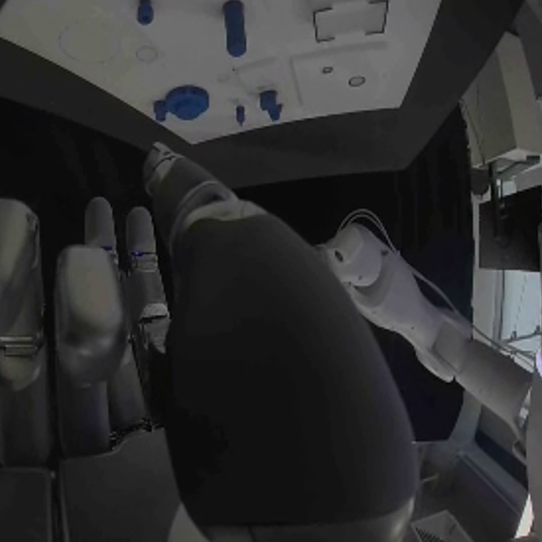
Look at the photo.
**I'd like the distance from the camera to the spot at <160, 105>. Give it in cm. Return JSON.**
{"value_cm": 31}

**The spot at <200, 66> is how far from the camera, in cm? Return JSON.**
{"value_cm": 26}

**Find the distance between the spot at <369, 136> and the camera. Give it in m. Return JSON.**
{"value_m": 0.52}

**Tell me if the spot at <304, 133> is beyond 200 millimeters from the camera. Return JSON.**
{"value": true}

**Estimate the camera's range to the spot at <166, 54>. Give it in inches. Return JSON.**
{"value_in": 9}

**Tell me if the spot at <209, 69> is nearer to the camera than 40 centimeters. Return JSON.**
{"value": true}

